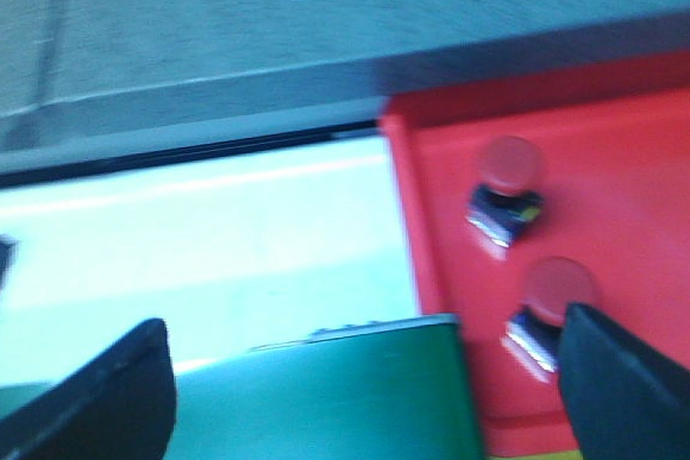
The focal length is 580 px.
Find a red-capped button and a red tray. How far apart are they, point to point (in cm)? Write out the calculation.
Red-capped button: at (558, 282), depth ≈ 30.0 cm
Red tray: at (640, 138), depth ≈ 42.3 cm
Gap across the image ≈ 13.2 cm
Depth gap = 42.3 - 30.0 = 12.3 cm
Distance = sqrt(gap across the image^2 + depth gap^2) = sqrt(13.2^2 + 12.3^2) = 18.0 cm
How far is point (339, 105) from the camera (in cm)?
42.2
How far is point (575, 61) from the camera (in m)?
0.387
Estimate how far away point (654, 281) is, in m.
0.373
